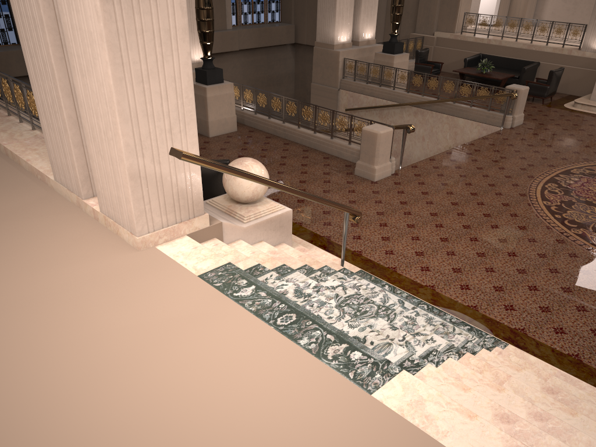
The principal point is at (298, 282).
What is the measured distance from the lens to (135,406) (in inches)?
116

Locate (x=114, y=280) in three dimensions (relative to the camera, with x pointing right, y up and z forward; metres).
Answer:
(-1.45, 0.01, 4.05)

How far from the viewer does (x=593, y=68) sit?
13.7 m

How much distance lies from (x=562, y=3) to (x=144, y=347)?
70.3 feet

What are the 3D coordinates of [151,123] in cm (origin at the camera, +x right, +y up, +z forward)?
(-116, 126, 407)

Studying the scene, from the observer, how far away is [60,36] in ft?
14.2

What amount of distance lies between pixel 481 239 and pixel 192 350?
189 inches

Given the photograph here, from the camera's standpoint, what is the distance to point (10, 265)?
4.21 m

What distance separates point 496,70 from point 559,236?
32.3 ft

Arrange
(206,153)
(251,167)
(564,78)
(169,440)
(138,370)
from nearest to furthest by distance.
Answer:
(169,440) → (138,370) → (251,167) → (206,153) → (564,78)

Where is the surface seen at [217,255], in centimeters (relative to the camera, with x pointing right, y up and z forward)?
(-69, 23, 442)

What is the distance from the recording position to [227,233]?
5.09m

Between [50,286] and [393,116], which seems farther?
[393,116]

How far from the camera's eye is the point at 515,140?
10.6 m

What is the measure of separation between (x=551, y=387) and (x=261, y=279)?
2.43m

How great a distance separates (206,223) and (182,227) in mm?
263

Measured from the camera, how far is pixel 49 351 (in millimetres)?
3328

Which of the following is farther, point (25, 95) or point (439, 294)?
point (25, 95)

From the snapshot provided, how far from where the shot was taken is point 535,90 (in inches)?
519

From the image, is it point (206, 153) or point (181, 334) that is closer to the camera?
point (181, 334)

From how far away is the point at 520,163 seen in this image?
9.40 metres

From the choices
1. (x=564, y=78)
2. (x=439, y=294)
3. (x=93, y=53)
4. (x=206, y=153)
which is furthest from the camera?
(x=564, y=78)

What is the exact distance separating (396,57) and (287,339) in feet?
39.5
